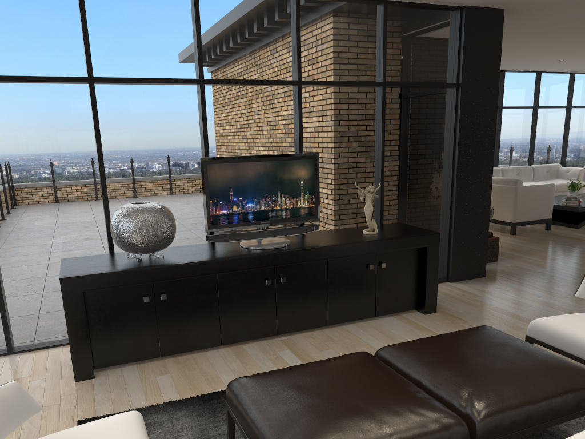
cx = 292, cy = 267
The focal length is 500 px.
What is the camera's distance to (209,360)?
3717 mm

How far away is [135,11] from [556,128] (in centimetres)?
1009

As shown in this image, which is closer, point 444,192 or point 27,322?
point 27,322

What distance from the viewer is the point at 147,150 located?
4.04 meters

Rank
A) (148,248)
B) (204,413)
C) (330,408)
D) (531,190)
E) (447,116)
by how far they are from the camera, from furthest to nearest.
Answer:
(531,190) → (447,116) → (148,248) → (204,413) → (330,408)

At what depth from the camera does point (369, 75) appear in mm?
4653

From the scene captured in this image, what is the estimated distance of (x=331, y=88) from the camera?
4.54 meters

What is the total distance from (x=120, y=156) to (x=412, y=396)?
2954 mm

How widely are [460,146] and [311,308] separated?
7.89 ft

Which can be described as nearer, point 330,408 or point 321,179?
point 330,408

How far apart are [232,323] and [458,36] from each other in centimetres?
352

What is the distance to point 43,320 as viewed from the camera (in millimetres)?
4016

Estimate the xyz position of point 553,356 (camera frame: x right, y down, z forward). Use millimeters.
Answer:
(1321, 447, 2549)

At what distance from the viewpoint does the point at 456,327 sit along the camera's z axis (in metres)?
4.22

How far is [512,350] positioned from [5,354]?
11.9 ft

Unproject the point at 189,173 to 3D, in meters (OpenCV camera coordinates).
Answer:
(-0.86, -0.79, 4.21)

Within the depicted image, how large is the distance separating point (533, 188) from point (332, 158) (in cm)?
457

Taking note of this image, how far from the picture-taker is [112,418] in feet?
7.03

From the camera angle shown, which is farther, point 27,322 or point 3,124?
point 27,322

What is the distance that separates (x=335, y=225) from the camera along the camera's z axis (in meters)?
4.86

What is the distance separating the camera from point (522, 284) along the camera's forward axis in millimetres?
5340

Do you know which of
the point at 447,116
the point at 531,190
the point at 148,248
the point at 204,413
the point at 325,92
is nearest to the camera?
the point at 204,413

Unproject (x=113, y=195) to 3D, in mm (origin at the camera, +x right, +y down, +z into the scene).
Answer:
(-1421, -578, 4014)
